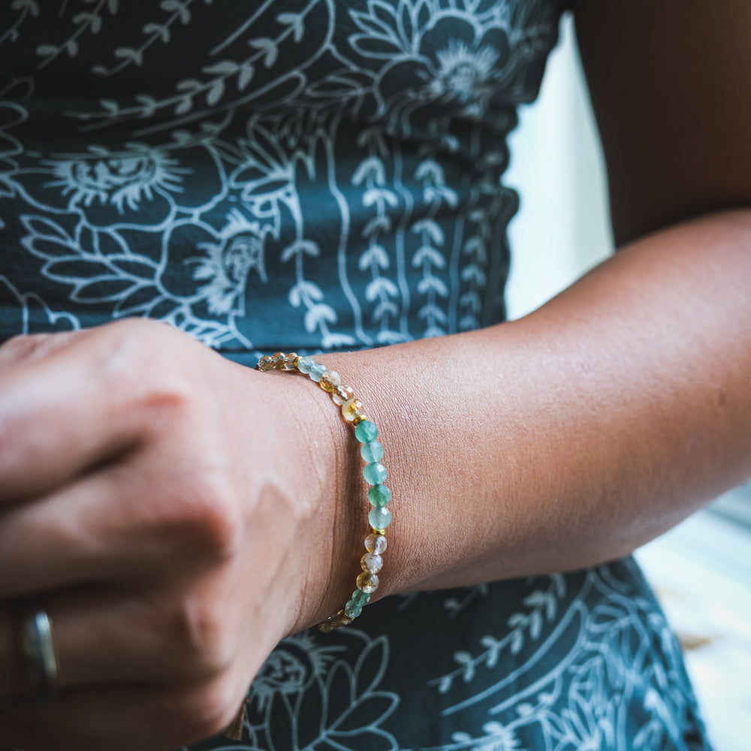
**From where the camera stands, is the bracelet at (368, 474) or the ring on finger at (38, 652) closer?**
Looks like the ring on finger.

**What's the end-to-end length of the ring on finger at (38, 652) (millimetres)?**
I make the ring on finger at (38, 652) about 18 mm.

